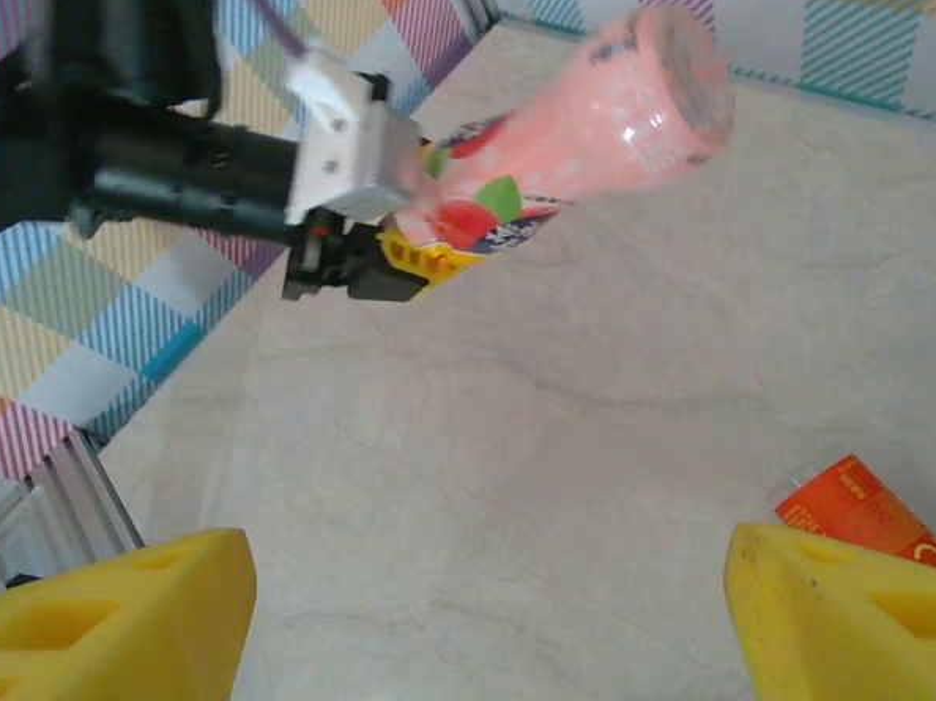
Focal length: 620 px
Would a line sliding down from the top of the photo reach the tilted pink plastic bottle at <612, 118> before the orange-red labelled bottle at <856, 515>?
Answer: yes
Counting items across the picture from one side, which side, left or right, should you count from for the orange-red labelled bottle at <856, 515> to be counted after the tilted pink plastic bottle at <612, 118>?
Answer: left
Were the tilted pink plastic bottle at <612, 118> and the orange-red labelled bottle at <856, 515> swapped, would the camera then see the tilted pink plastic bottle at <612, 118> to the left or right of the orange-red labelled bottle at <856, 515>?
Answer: right
